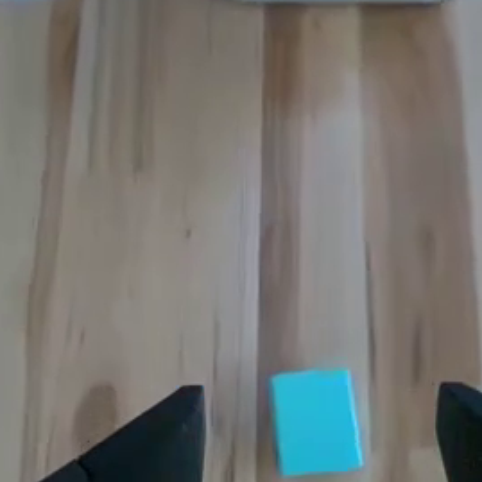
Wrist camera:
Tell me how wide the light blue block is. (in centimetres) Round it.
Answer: The physical width of the light blue block comes out to 3 cm.
